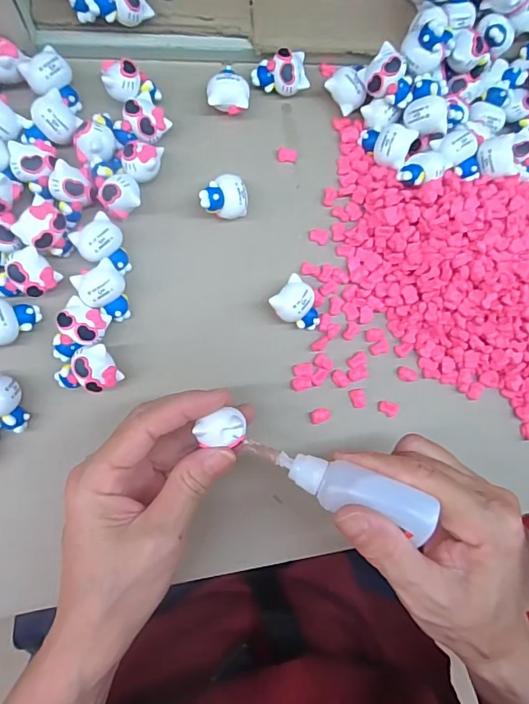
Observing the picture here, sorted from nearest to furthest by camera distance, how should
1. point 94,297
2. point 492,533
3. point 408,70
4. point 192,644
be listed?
1. point 492,533
2. point 94,297
3. point 408,70
4. point 192,644

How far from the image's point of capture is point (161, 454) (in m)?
0.256

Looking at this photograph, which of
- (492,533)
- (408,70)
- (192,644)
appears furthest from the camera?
(192,644)

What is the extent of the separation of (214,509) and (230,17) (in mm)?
308

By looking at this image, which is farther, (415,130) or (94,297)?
(415,130)

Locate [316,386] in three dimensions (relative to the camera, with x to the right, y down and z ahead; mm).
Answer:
(33, 21, 294)

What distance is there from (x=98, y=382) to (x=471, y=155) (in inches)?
10.47

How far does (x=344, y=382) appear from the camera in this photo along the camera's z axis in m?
0.298

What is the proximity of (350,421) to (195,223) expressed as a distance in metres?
0.160

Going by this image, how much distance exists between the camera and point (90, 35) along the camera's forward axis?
285mm

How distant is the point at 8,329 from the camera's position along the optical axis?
25.8 centimetres

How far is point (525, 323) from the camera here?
300mm

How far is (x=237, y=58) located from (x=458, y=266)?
193 mm

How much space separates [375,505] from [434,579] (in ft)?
0.134

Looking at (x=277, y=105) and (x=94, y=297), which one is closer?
(x=94, y=297)

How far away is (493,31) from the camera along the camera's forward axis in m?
0.300

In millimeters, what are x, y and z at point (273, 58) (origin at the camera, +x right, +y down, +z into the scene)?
(6, -186, 299)

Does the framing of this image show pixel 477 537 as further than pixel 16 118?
No

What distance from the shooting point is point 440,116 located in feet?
0.939

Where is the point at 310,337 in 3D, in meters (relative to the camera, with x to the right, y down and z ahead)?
(0.029, -0.009, 0.298)

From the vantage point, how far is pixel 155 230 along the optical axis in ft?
0.960

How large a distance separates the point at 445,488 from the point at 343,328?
0.124 meters

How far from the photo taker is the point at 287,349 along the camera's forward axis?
297mm
